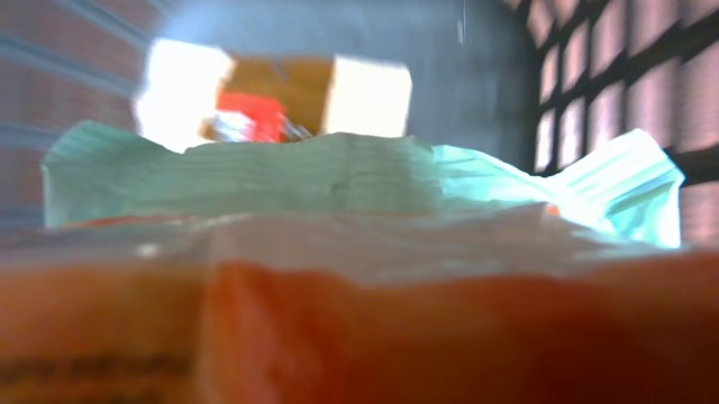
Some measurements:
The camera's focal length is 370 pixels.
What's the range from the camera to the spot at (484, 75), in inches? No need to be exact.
9 inches, roughly.
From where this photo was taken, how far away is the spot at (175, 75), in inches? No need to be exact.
9 inches, roughly.
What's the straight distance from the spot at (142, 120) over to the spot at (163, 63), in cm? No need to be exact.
My estimate is 4 centimeters.
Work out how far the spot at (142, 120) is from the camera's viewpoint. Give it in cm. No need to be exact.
22 centimeters from the camera.
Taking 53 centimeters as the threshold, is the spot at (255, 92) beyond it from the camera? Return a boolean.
false
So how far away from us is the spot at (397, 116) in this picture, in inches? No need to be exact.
Approximately 9 inches.
